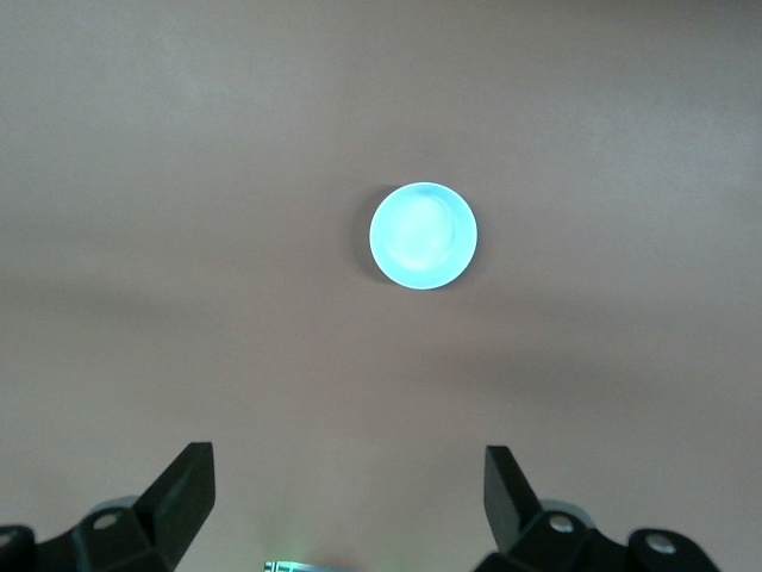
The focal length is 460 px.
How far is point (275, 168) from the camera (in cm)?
53.4
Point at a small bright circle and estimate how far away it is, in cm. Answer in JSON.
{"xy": [424, 223], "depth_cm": 55.0}
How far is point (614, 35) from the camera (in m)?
0.502
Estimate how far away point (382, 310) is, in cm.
57.7
